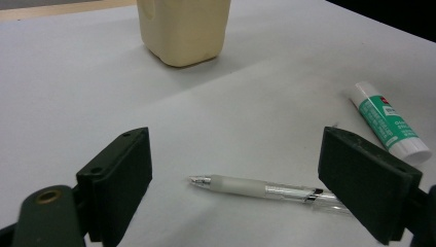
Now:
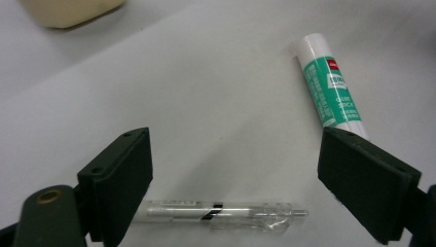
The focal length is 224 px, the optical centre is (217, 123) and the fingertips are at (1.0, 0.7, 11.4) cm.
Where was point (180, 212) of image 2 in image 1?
[288, 193]
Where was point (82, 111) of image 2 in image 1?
[197, 120]
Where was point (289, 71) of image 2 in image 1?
[345, 108]
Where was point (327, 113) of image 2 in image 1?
[389, 133]
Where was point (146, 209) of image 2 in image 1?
[263, 187]
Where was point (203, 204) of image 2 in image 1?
[305, 188]
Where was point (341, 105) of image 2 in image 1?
[400, 127]
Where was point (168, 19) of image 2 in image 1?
[248, 67]
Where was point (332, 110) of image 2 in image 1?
[393, 130]
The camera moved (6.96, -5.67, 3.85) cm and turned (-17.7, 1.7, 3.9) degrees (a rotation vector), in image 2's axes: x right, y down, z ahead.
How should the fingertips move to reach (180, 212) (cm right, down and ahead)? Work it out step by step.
In image 1: (288, 193)
Lens distortion: small
Corrected for the turn = (288, 193) rotated by (17.7, -1.7, -3.9) degrees = (280, 117)
Shift in x = 280 - 180 = 100 px
Pixels from centre = 280 - 217 = 63 px
Depth = (focal length · move right - pixels from centre · move ahead) / shift = (224 · 6.96 - 63 · 3.85) / 100 = (1559.04 - 242.55) / 100 = 1316.49 / 100 = 13.2 cm
Right of the camera = (x - centre x) · depth / focal length = (180 - 217) · 13.2 / 224 = -2.2 cm
Down from the camera = (y - centre y) · depth / focal length = (212 - 123) · 13.2 / 224 = 5.2 cm
From the fingertips = (right, down, depth) - fingertips = (-2.2, 5.2, 13.2) - (1.0, 0.7, 11.4) = (-3.2, 4.5, 1.8) cm
Would the fingertips close on that exact spot? no
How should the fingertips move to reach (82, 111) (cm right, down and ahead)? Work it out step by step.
In image 1: (197, 120)
Lens distortion: small
Corrected for the turn = (197, 120) rotated by (17.7, -1.7, -3.9) degrees = (186, 50)
Shift in x = 186 - 82 = 104 px
Pixels from centre = 186 - 217 = -31 px
Depth = (focal length · move right - pixels from centre · move ahead) / shift = (224 · 6.96 - (-31) · 3.85) / 104 = (1559.04 - (-119.35)) / 104 = 1678.39 / 104 = 16.1 cm
Right of the camera = (x - centre x) · depth / focal length = (82 - 217) · 16.1 / 224 = -9.7 cm
Down from the camera = (y - centre y) · depth / focal length = (111 - 123) · 16.1 / 224 = -0.9 cm
From the fingertips = (right, down, depth) - fingertips = (-9.7, -0.9, 16.1) - (1.0, 0.7, 11.4) = (-10.7, -1.6, 4.7) cm
Would the fingertips close on that exact spot? no
